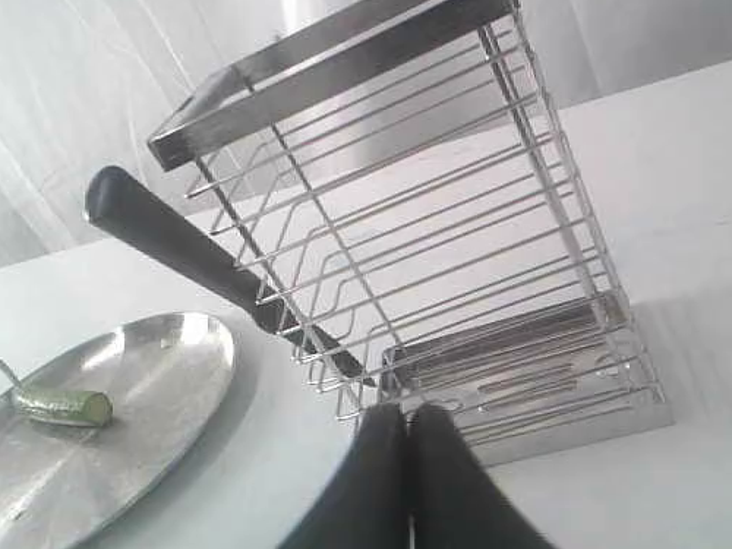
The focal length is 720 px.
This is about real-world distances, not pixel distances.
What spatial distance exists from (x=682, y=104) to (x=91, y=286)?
2.070ft

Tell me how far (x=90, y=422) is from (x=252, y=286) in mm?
265

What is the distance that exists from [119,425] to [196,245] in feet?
0.91

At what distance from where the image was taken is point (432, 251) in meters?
0.57

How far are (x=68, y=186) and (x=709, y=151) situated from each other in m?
0.85

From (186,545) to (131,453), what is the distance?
0.409ft

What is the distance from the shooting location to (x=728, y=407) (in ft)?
1.03

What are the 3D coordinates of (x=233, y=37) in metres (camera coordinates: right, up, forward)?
(-0.153, 0.275, 0.843)

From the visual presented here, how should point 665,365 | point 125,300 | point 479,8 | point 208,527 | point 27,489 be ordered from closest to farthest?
point 479,8
point 665,365
point 208,527
point 27,489
point 125,300

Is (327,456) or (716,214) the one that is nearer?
(327,456)

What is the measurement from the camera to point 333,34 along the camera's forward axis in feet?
1.18

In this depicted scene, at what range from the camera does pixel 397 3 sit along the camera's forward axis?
346 millimetres

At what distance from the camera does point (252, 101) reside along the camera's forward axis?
0.893 feet

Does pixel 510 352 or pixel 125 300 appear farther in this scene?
pixel 125 300

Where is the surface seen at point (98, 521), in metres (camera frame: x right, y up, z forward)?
(-0.155, -0.144, 0.431)

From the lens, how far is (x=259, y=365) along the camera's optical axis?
507 millimetres

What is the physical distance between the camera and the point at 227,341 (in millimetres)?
547

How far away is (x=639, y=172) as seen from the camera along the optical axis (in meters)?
0.53

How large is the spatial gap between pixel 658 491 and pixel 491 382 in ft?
0.38

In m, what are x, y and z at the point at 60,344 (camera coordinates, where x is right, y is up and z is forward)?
(-0.294, -0.068, 0.714)

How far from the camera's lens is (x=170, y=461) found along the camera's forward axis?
1.441ft

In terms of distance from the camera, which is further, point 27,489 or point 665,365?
point 27,489

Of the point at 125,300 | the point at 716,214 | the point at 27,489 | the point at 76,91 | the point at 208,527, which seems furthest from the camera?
the point at 76,91
